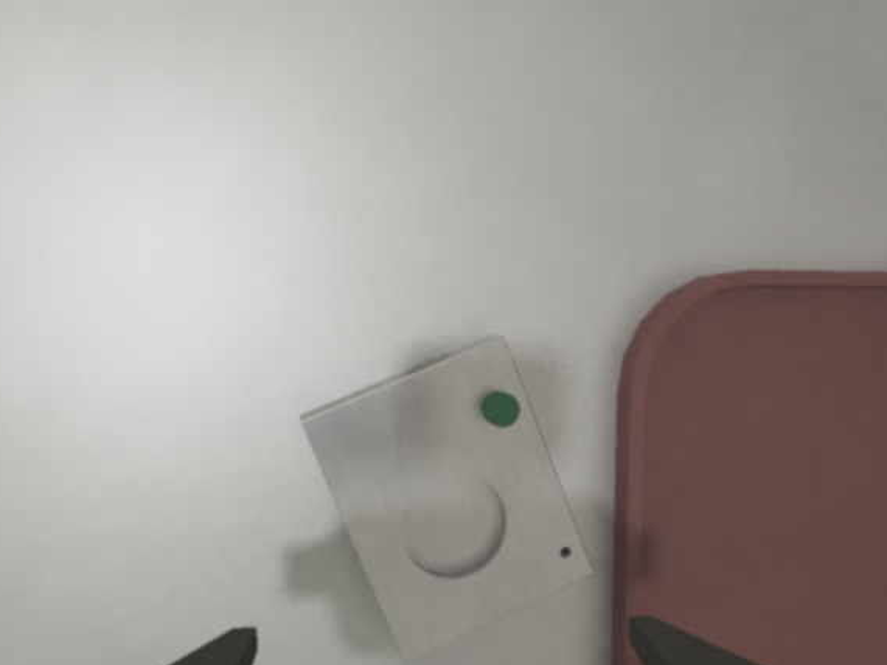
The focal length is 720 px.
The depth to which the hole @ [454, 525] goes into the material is 0.6 centimetres.
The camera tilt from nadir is 12°.
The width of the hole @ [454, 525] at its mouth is 4.0 centimetres.
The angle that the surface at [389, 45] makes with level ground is 0°.
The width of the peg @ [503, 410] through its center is 1.3 centimetres.
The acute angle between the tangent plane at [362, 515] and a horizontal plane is 0°.
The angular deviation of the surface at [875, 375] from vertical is 90°.
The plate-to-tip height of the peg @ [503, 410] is 0.7 centimetres.
